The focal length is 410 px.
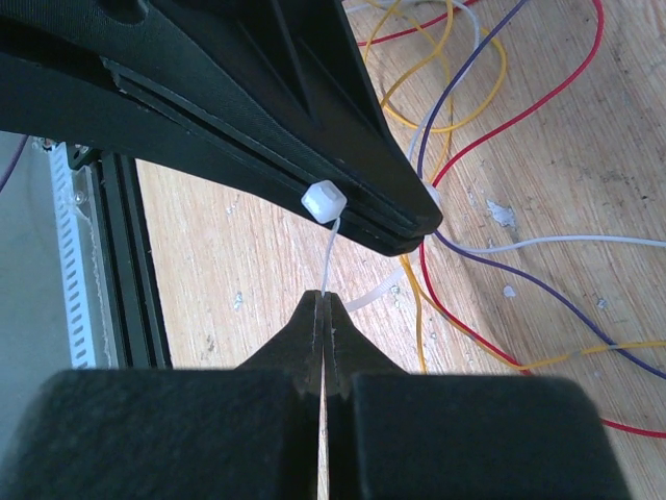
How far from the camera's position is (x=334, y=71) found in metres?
0.12

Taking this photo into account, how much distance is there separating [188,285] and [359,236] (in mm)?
230

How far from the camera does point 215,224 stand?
0.29 metres

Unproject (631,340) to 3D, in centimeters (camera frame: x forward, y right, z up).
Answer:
(15.7, 11.5, -3.4)

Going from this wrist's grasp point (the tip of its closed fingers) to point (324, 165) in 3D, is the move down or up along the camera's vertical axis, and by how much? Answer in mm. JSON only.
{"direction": "up", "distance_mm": 37}

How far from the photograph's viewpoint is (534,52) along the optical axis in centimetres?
18.8

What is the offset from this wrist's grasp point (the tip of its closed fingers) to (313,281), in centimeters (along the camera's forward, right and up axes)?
(9.1, -0.7, 0.1)

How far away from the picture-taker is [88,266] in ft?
1.22

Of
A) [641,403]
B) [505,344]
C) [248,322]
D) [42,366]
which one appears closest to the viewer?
[641,403]

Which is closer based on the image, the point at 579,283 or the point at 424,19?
the point at 579,283

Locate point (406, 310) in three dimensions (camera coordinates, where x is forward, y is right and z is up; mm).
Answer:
(208, 36, -30)

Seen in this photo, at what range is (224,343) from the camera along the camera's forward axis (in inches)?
10.79

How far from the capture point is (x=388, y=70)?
0.750ft

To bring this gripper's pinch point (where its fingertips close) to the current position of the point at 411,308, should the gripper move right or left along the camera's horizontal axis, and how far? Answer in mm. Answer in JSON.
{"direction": "right", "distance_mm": 44}

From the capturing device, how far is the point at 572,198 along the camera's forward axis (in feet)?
0.57

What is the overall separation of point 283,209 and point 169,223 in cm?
11.6

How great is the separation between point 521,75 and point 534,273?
0.09 m

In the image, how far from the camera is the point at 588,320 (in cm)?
16.5

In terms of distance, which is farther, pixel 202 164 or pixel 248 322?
pixel 248 322

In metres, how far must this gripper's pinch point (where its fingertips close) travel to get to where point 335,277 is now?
0.08

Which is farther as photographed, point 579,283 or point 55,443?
point 579,283

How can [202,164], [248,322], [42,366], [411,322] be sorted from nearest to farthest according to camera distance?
1. [202,164]
2. [411,322]
3. [248,322]
4. [42,366]

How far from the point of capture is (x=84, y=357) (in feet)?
1.17

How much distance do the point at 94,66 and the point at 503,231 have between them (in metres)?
0.17

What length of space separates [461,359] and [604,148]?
0.11 m

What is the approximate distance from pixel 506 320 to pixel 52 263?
0.43 m

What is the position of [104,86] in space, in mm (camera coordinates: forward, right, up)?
(88, -50, 36)
